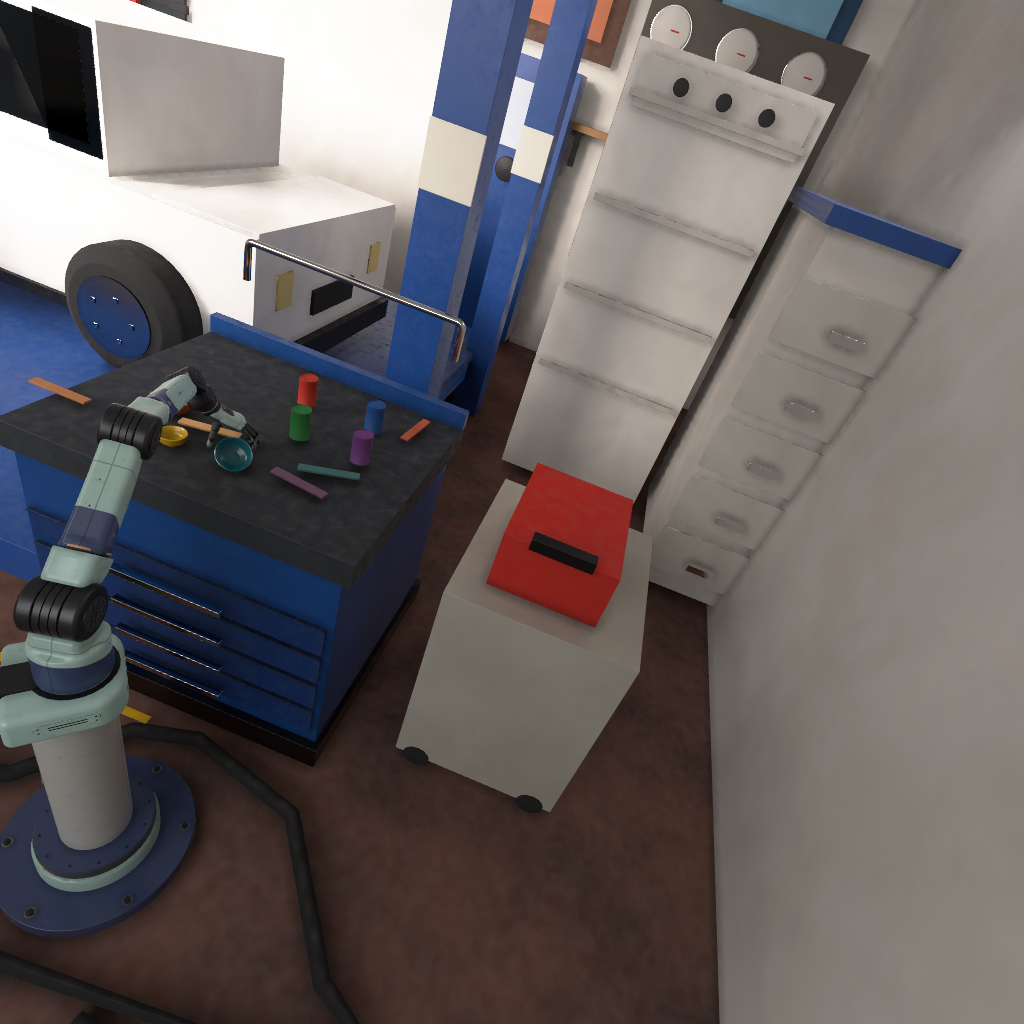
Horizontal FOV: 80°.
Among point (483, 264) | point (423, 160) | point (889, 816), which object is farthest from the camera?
point (483, 264)

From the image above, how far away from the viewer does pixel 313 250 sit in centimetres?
297.5

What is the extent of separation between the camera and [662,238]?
3051 millimetres

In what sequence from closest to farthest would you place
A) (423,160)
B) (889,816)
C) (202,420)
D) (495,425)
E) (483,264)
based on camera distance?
(889,816) < (202,420) < (423,160) < (495,425) < (483,264)

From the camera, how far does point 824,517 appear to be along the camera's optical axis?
245.2 cm

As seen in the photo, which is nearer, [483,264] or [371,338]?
[371,338]

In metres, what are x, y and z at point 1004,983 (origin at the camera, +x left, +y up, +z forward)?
(-0.874, -0.837, 1.070)

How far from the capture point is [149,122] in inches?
106.18

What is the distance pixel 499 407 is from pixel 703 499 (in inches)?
86.06

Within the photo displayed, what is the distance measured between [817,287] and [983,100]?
1.15 m

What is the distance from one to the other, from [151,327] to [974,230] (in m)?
3.30

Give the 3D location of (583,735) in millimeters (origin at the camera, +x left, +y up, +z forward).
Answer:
(-225, -702, 1893)

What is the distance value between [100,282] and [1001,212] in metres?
3.47

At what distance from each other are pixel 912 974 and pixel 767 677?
1193mm

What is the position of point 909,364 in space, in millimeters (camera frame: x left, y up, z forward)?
(-1492, 554, 2262)

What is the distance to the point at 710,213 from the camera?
9.657 feet

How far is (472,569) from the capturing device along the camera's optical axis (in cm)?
183.7

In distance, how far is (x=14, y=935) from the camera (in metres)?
1.53

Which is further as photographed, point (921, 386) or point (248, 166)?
point (248, 166)

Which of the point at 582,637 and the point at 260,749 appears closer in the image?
the point at 582,637

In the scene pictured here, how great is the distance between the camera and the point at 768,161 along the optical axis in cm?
278.1

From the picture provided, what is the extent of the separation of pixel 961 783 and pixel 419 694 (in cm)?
145.4

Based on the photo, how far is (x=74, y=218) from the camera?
267.3cm
